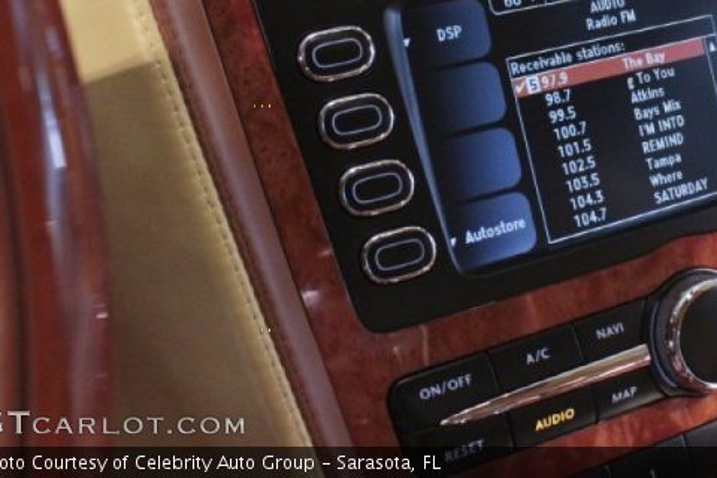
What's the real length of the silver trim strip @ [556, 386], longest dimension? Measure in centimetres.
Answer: close to 8.1 centimeters
